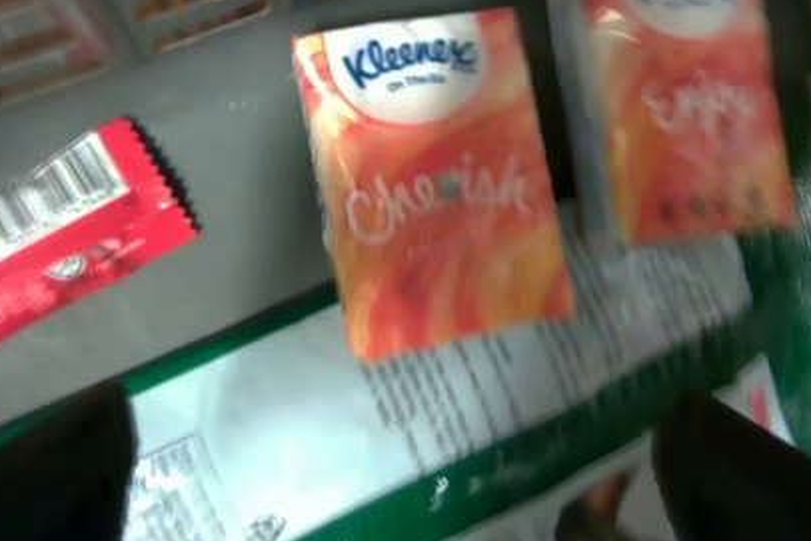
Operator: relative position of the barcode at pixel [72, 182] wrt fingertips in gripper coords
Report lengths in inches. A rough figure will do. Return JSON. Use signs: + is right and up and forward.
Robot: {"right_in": -3, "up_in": 0, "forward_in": 2}
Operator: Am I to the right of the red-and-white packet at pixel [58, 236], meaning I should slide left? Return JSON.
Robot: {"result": true}
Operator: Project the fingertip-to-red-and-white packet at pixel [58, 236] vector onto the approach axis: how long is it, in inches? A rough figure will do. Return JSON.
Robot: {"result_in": 2}
